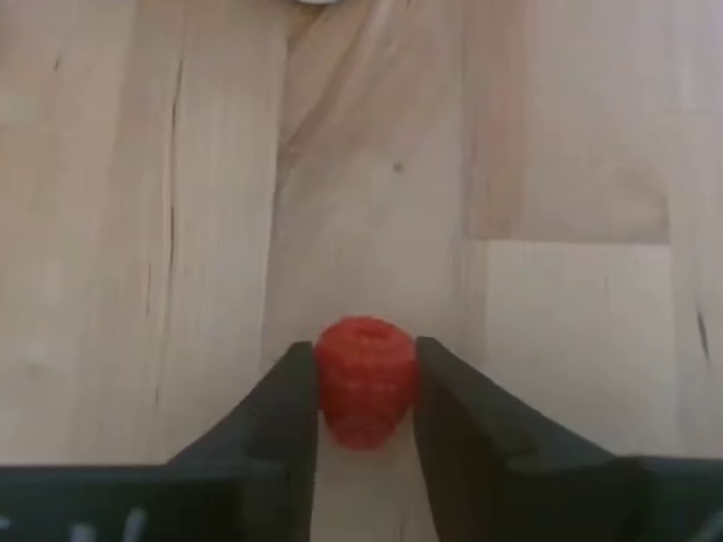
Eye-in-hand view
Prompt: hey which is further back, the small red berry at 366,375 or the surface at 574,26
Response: surface at 574,26

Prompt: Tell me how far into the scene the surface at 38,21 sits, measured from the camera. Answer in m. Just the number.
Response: 0.129

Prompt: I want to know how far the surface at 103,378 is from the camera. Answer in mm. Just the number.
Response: 113

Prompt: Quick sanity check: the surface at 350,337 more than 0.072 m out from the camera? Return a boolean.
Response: True

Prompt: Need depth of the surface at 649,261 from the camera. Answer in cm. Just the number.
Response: 11.2

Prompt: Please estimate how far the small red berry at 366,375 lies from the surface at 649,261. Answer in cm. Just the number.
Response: 6.8

